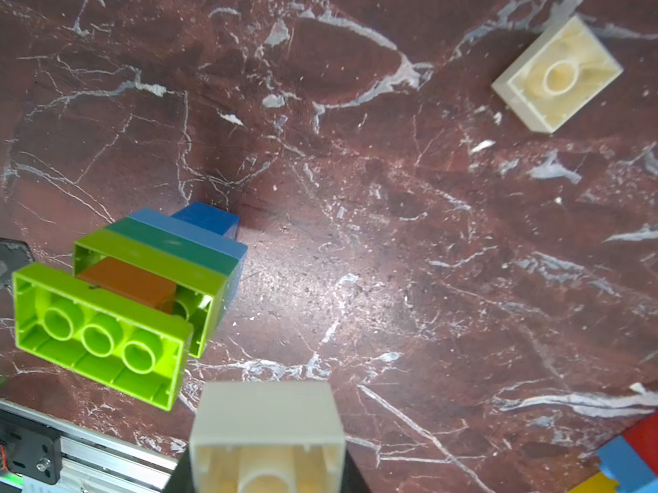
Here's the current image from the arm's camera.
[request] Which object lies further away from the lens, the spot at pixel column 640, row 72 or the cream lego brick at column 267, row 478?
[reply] Seen from the camera, of the spot at pixel column 640, row 72 and the cream lego brick at column 267, row 478 the further one is the spot at pixel column 640, row 72.
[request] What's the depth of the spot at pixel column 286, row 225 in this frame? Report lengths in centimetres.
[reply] The spot at pixel column 286, row 225 appears at a camera distance of 22.5 centimetres.
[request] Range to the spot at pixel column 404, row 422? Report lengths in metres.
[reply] From where the picture was taken, the spot at pixel column 404, row 422 is about 0.273 metres away.
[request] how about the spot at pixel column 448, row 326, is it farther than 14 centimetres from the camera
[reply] yes
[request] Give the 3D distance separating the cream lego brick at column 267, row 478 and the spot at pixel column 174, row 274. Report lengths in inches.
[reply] Straight-line distance, the cream lego brick at column 267, row 478 to the spot at pixel column 174, row 274: 3.6 inches.
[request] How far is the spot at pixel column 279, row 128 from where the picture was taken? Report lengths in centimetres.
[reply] The distance between the lens and the spot at pixel column 279, row 128 is 20.6 centimetres.
